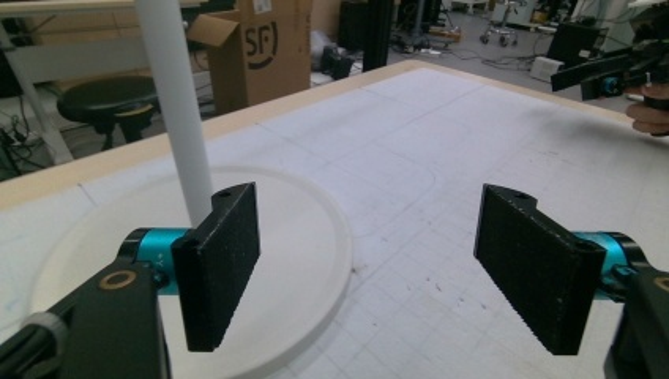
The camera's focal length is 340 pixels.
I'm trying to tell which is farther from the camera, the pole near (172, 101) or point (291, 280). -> point (291, 280)
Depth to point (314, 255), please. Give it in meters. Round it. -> 0.24
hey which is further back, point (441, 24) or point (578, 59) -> point (441, 24)
